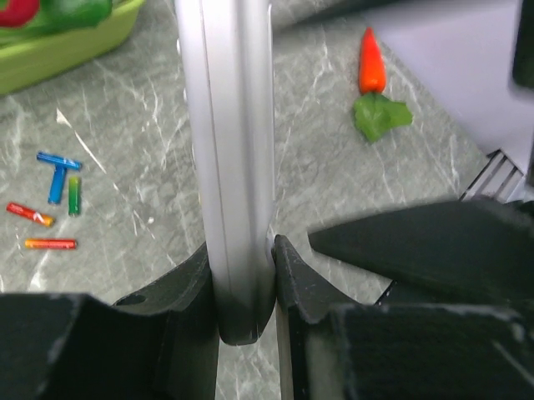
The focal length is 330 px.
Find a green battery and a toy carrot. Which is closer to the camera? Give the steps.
Green battery: at (75, 183), depth: about 35.0 cm
Toy carrot: at (373, 79), depth: about 55.0 cm
Comparison: 35.0 < 55.0
Answer: green battery
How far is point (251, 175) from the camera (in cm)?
8.5
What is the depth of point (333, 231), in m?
0.126
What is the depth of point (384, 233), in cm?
12.0
